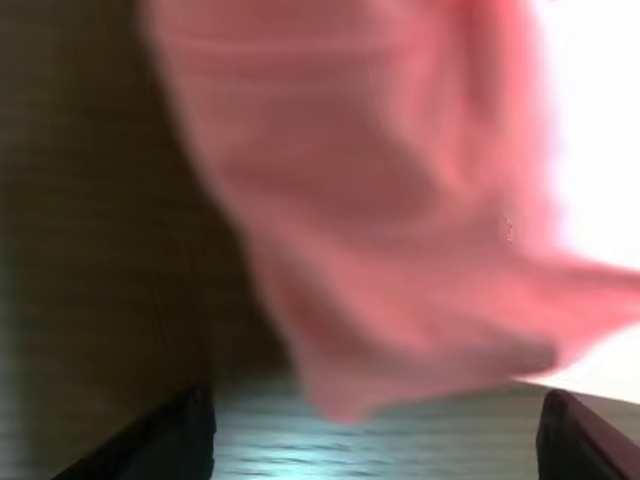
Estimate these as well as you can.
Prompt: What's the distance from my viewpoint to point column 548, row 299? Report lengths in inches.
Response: ~4.2 inches

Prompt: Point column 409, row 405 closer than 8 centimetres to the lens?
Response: No

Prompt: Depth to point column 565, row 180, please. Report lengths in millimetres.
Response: ~102 millimetres

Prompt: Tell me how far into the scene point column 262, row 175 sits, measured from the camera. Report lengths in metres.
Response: ~0.094 metres

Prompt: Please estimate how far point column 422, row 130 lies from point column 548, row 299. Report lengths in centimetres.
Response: ~4.4 centimetres

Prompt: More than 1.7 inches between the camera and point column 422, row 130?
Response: Yes

